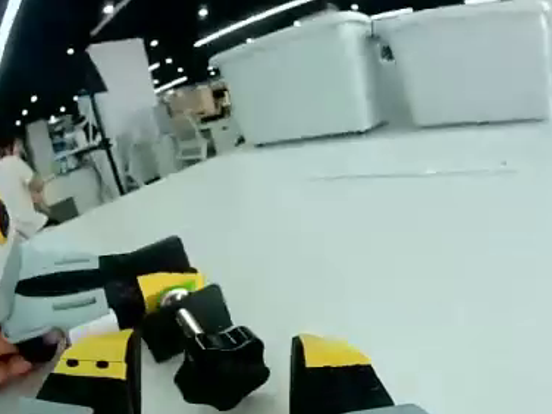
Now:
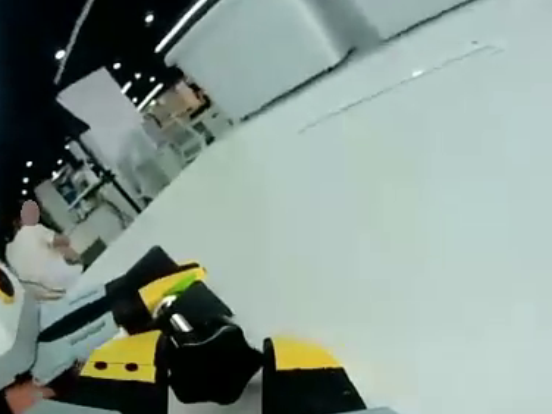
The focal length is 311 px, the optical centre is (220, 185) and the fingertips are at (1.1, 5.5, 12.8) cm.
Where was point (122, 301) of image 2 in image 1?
[120, 282]
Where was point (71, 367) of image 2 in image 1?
[46, 335]
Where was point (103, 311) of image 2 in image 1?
[94, 286]
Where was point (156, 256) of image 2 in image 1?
[171, 246]
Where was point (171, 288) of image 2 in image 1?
[174, 285]
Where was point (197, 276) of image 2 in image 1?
[198, 282]
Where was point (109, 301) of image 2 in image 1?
[103, 277]
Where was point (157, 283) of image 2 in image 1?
[158, 276]
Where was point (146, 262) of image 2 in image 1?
[157, 248]
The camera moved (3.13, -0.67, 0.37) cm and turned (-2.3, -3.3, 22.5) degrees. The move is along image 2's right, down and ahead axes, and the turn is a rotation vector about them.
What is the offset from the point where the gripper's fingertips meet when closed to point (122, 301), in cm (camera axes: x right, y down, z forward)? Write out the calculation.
Same point in image 1: (120, 282)
Lens distortion: too large to triangulate
Depth by eye: about 18.0 cm
Right of the camera: about -6.2 cm
Down from the camera: about 7.4 cm
From the fingertips = (right, down, depth) - fingertips = (-6.2, 7.4, 18.0) - (1.1, 5.5, 12.8) = (-7.3, 1.9, 5.2) cm
Would the fingertips close on that exact spot? no
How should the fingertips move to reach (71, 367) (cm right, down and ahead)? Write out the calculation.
Same point in image 1: (46, 335)
Lens distortion: too large to triangulate
Depth by eye: about 14.8 cm
Right of the camera: about -9.0 cm
Down from the camera: about 11.0 cm
From the fingertips = (right, down, depth) - fingertips = (-9.0, 11.0, 14.8) - (1.1, 5.5, 12.8) = (-10.1, 5.5, 2.0) cm
Would the fingertips close on that exact spot? no
